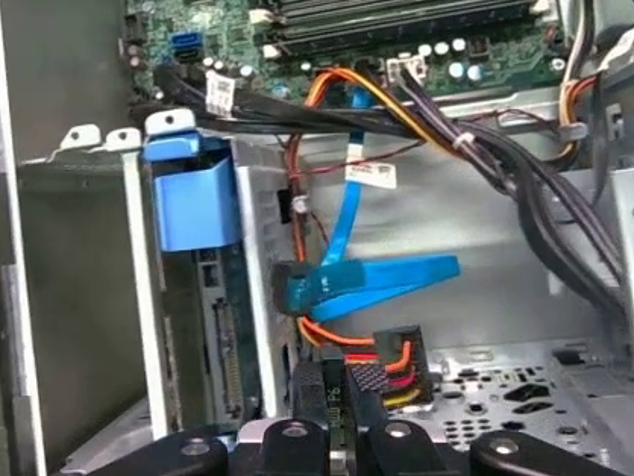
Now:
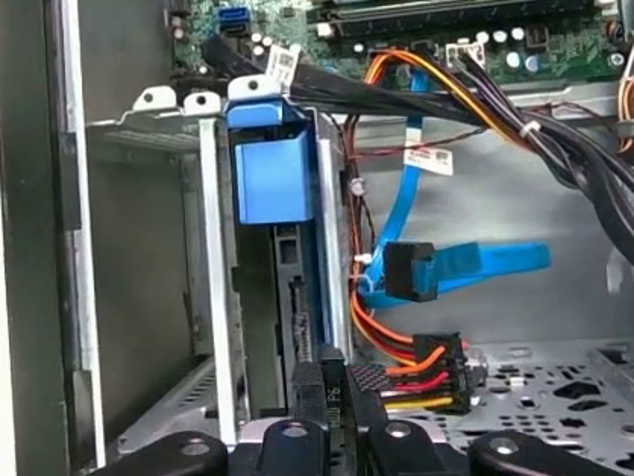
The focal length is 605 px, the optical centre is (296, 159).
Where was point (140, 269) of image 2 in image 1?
[98, 292]
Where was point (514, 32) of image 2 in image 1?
[456, 43]
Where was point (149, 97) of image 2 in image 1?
[75, 135]
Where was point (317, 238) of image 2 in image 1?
[244, 260]
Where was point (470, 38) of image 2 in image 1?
[412, 52]
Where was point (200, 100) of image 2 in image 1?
[122, 136]
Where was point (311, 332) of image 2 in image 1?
[239, 351]
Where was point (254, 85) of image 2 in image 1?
[170, 119]
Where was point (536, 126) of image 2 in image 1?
[469, 137]
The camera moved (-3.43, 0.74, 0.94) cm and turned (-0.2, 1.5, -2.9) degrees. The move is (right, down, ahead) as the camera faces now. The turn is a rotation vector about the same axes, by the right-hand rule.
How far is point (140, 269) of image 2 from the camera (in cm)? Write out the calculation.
Match in image 1: (98, 292)
Lens distortion: small
Without the rotation = (98, 292) rotated by (0.2, -1.5, 2.9) degrees = (74, 280)
Disparity in x = 74 − 140 = -66 px
Pixels from centre = 74 − 296 = -222 px
Depth = (focal length × move right − pixels from centre × move ahead) ÷ disparity = (605 × (-3.43) − (-222) × 0.94) ÷ (-66) = (-2075.15 − (-208.68)) ÷ (-66) = -1866.47 ÷ (-66) = 28.3 cm
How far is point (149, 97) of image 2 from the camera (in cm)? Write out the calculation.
Match in image 1: (75, 135)
Lens distortion: small
Without the rotation = (75, 135) rotated by (0.2, -1.5, 2.9) degrees = (58, 121)
Disparity in x = 58 − 149 = -91 px
Pixels from centre = 58 − 296 = -238 px
Depth = (focal length × move right − pixels from centre × move ahead) ÷ disparity = (605 × (-3.43) − (-238) × 0.94) ÷ (-91) = (-2075.15 − (-223.72)) ÷ (-91) = -1851.43 ÷ (-91) = 20.3 cm
